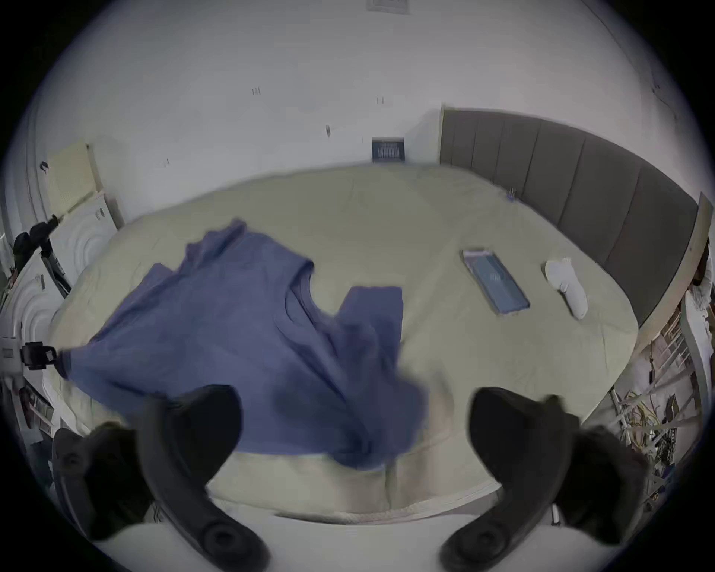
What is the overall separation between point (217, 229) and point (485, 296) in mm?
613

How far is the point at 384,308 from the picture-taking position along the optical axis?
26.5cm

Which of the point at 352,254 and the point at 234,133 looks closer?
the point at 352,254

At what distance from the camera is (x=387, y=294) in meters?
0.283

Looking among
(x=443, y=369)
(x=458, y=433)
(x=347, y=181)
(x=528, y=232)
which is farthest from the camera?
(x=347, y=181)

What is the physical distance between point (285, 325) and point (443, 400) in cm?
19.9

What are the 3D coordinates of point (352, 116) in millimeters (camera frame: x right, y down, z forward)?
(-28, -847, 837)

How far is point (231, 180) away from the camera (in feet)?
3.049

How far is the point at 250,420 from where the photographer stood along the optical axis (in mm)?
168

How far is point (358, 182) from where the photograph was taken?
65.3cm

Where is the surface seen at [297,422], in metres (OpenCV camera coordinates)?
(-0.058, 0.130, 0.172)

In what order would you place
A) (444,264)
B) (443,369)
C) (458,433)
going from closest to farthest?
(458,433) → (443,369) → (444,264)

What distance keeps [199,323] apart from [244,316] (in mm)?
80

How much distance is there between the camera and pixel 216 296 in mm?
289

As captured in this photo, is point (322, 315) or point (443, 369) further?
point (322, 315)

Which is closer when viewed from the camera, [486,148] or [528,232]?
[528,232]

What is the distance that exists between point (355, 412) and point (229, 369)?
6.11 inches

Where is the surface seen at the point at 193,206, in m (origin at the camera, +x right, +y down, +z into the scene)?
(-0.733, -0.356, 0.713)

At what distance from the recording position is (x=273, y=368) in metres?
0.214

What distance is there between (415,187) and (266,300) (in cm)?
53.1

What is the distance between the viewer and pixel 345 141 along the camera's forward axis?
36.30 inches

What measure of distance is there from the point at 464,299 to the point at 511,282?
103 mm

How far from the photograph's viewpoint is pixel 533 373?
0.181 metres
